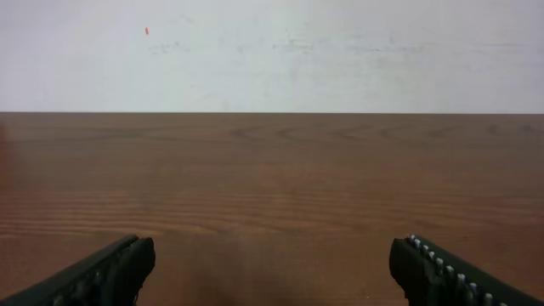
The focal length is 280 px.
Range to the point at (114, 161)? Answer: The camera is 438 mm from the point at (114, 161).
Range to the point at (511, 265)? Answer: The camera is 290 mm from the point at (511, 265).
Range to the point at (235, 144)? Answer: The camera is 490 mm from the point at (235, 144).
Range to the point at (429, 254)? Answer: The camera is 83 mm from the point at (429, 254).
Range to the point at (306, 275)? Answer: The camera is 273 mm from the point at (306, 275).
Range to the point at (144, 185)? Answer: The camera is 387 mm from the point at (144, 185).
